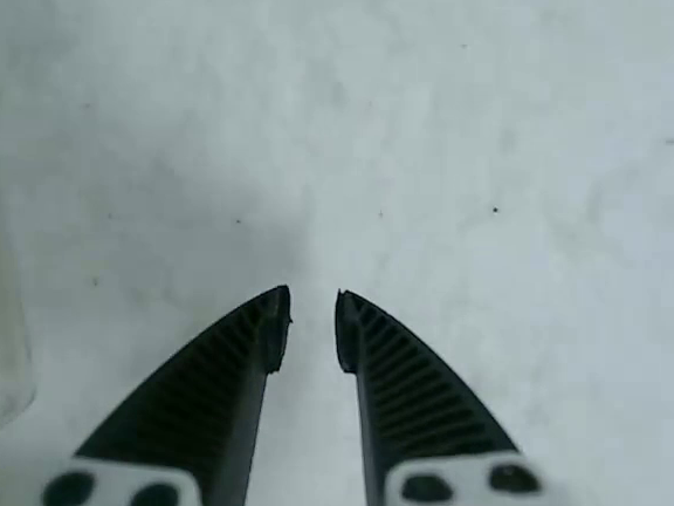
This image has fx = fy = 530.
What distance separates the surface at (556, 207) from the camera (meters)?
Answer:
Approx. 0.192 m.
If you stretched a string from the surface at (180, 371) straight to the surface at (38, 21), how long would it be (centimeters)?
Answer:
Approx. 12.5 cm.
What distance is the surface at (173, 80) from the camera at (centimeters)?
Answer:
Approx. 16.8 cm.
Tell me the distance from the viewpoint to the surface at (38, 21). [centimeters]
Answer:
Approx. 16.0 cm.
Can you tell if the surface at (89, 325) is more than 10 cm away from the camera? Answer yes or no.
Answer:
Yes.
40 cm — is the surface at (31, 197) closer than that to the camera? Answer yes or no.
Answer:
Yes.
